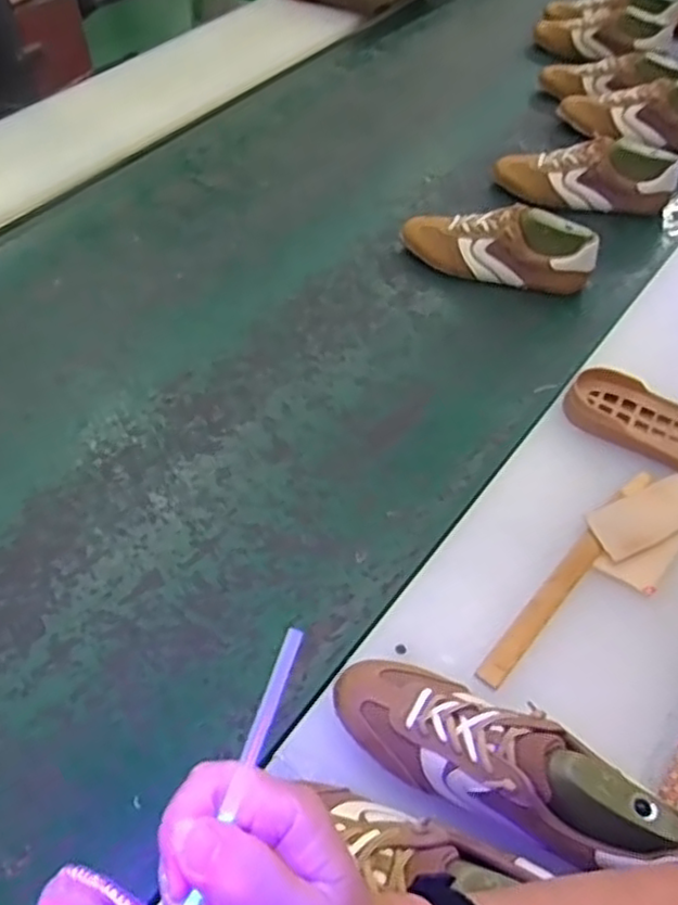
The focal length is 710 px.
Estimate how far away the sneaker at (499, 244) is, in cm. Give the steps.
Edge pixels: (402, 225), (596, 261)
Real span parallel to the image plane ≈ 28.9 cm
Span in pixels = √((596 - 402)² + (261 - 225)²) = 197 px
Distance from the camera = focal length · real span / span in pixels = 710 · 28.9 / 197 = 104.2 cm
